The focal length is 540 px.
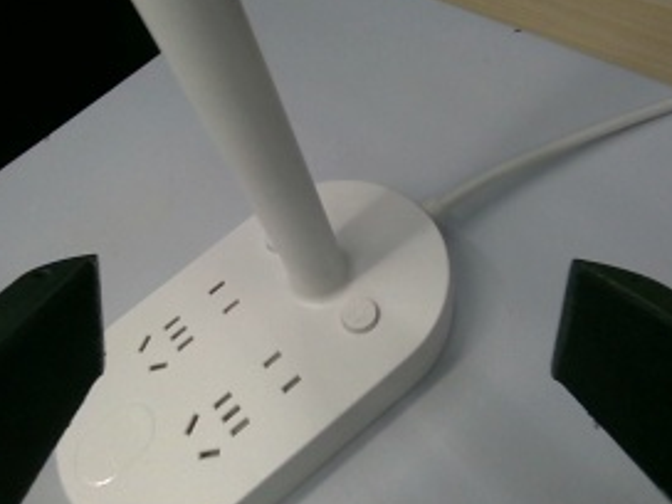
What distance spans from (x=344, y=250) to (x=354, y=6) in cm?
22.7

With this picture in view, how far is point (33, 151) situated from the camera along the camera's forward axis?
1.217 ft

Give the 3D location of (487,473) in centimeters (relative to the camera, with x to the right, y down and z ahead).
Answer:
(5.3, 7.8, 19.9)

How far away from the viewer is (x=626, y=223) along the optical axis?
24.2 centimetres

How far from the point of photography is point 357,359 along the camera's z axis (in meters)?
0.200

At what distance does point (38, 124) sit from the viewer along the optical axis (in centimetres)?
43.2

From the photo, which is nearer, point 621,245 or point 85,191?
point 621,245

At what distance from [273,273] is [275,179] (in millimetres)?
79

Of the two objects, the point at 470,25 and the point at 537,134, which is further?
the point at 470,25

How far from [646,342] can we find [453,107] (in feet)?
0.786

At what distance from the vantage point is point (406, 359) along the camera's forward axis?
0.198 metres

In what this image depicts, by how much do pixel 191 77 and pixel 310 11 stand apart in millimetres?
293

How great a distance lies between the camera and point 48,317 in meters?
0.071

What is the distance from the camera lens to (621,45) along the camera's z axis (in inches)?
12.49

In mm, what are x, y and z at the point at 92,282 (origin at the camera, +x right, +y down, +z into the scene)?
(-40, 5, 85)

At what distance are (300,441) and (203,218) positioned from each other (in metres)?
0.151

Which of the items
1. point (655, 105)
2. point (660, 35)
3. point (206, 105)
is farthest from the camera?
point (660, 35)

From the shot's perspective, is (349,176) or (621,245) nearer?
(621,245)

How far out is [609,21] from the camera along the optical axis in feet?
1.098

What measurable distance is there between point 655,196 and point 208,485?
0.218 metres

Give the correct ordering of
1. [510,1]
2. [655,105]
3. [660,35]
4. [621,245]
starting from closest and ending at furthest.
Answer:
1. [621,245]
2. [655,105]
3. [660,35]
4. [510,1]

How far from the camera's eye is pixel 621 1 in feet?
1.132

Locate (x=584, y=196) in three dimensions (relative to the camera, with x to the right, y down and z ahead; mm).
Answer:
(110, -25, 253)
